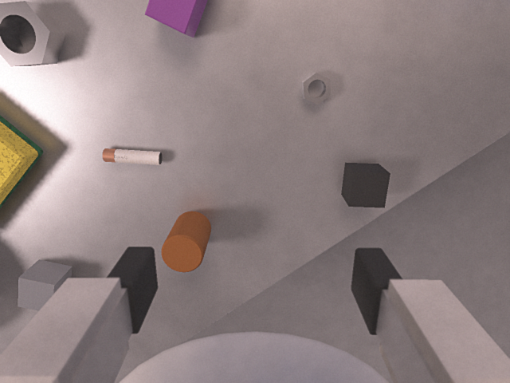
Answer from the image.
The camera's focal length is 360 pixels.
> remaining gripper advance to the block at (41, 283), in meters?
0.126 m forward.
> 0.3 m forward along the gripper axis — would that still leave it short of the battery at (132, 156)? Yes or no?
No
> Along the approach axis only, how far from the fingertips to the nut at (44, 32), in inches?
I'd say 5.3 in.
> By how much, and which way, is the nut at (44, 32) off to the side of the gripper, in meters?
0.140 m to the left, approximately.
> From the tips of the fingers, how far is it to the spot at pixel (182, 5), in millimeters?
171 mm from the fingertips.
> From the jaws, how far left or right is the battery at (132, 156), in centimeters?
9.4 cm to the left, approximately.
